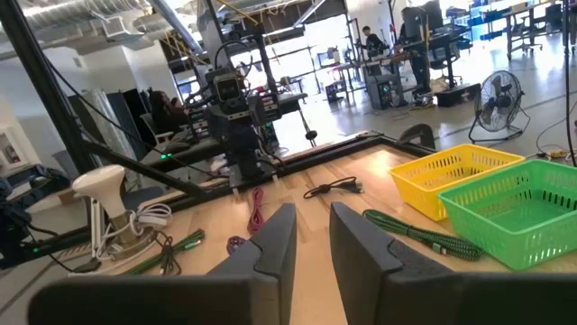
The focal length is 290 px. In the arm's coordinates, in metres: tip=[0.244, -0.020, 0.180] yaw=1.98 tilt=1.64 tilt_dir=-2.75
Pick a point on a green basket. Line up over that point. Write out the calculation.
Green basket: at (511, 212)
Going straight down, the gripper lands: below the picture
Error right in the picture ≈ 0.244 m
Error up in the picture ≈ 0.249 m
Picture right, in the arm's axes = (cos(yaw), sin(yaw)) = (cos(1.98), sin(1.98)) = (-0.398, 0.917)
Picture up, in the arm's axes = (-sin(yaw), cos(yaw)) = (-0.917, -0.398)
Move = error right × picture right + error up × picture up = 0.244 × (-0.398, 0.917) + 0.249 × (-0.917, -0.398) = (-0.325, 0.125) m
New position = tip + move = (0.244, -0.020) + (-0.325, 0.125) = (-0.081, 0.105) m
Distance to move = √((-0.325)² + 0.125²) = 0.348 m
Lined up already (within 0.02 m)? 0.348 ≥ 0.02, so no
